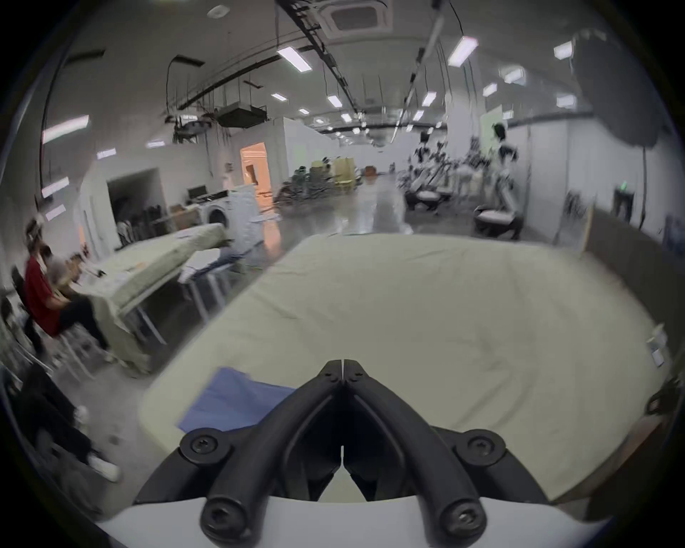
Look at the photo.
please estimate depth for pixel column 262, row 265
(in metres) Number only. 1.92
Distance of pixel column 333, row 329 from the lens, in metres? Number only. 0.46
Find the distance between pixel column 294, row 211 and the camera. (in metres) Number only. 4.75
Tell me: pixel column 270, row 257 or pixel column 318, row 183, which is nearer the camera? pixel column 270, row 257
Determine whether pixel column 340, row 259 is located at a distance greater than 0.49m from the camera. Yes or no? yes
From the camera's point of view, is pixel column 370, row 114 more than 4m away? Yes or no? yes
